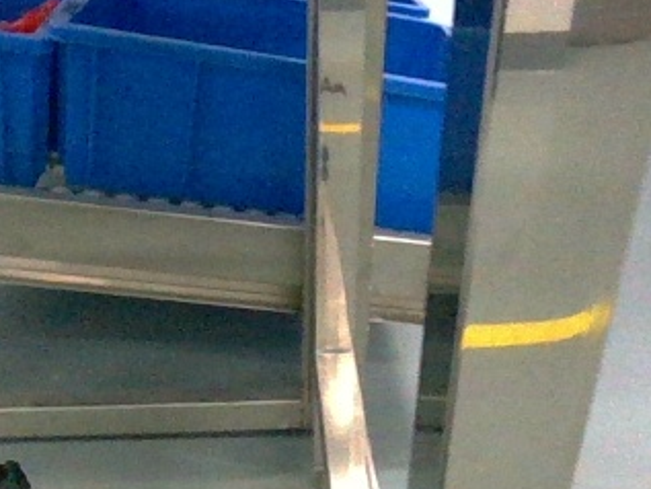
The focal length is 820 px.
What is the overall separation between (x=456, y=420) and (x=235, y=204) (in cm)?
71.3

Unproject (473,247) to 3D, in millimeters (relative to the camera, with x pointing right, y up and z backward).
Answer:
(35, -1, -199)

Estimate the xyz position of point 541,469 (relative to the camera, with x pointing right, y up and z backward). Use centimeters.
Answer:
(5.9, -6.3, -22.8)

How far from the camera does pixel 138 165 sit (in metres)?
0.880

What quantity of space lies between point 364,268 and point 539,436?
55.1cm

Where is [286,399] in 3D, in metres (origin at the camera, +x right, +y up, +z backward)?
(-0.045, -0.177, -0.922)

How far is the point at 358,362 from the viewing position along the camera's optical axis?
788 mm

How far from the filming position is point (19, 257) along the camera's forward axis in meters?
0.854

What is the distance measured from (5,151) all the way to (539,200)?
30.28 inches

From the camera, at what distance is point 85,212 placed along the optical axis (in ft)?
2.739

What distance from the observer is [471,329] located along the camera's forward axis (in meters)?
0.208

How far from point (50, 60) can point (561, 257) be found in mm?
742

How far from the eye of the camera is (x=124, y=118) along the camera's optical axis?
850mm

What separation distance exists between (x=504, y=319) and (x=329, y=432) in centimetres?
50.1

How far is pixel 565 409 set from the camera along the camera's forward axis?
219 mm

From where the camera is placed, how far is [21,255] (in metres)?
0.852

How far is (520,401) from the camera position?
0.217m
